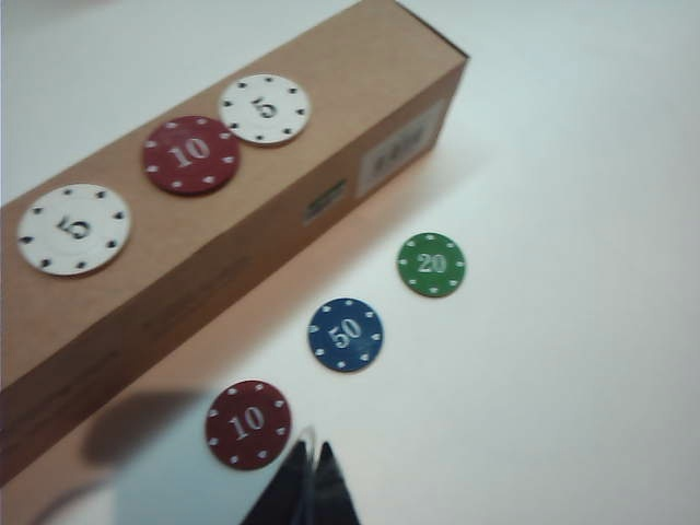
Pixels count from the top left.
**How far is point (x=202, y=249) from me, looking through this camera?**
About 7.5 inches.

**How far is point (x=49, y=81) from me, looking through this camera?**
About 11.5 inches.

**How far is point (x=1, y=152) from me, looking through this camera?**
About 10.6 inches.

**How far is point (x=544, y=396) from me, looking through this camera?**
About 9.9 inches.

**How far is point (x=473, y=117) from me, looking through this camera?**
About 12.6 inches.

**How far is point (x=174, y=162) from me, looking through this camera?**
About 7.9 inches.

